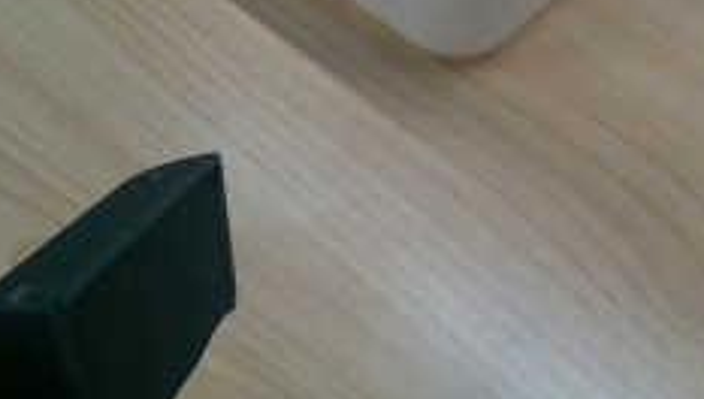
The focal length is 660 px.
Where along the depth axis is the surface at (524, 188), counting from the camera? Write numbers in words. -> eighteen centimetres
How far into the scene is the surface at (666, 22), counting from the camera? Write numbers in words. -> twenty-one centimetres
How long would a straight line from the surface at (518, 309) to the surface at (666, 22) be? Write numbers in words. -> twelve centimetres
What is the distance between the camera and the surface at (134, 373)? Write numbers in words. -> eight centimetres
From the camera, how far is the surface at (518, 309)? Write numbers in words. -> seventeen centimetres
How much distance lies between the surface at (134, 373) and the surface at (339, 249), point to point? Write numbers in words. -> eleven centimetres
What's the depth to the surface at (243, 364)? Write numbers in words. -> seventeen centimetres
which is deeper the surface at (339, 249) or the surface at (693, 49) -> the surface at (693, 49)
